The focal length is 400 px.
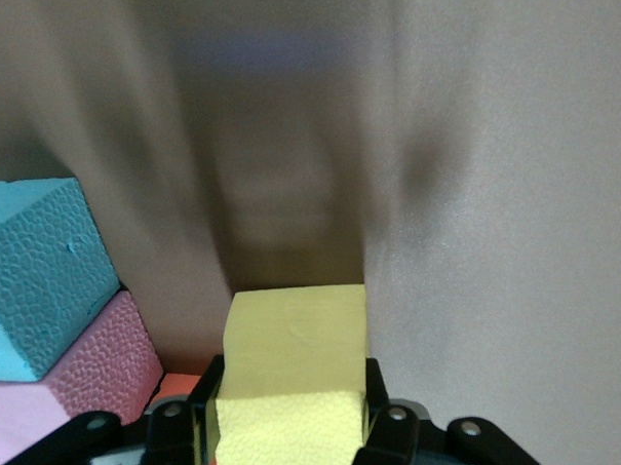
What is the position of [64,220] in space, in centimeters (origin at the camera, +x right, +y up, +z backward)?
(-10.1, 0.5, -16.5)

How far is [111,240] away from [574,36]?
197mm

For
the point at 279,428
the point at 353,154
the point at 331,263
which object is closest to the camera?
the point at 279,428

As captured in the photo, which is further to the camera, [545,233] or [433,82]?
[545,233]

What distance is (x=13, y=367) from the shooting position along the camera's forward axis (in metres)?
0.147

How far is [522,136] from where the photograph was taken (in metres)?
0.137

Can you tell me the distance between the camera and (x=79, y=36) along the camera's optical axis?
14.2cm

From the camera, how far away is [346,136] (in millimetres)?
146

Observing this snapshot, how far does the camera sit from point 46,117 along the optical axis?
159mm

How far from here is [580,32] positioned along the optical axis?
12.0cm

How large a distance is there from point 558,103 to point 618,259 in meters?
0.072

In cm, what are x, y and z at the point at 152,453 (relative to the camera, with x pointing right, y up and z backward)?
(-3.6, -5.1, -9.1)

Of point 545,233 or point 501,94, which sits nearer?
point 501,94

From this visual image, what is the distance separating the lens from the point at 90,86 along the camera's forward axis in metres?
0.151

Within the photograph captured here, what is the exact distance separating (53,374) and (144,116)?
0.348 feet

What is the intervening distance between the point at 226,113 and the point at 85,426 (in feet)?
0.357

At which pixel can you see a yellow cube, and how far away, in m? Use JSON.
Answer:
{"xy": [295, 380], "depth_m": 0.129}

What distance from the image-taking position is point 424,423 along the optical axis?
117mm
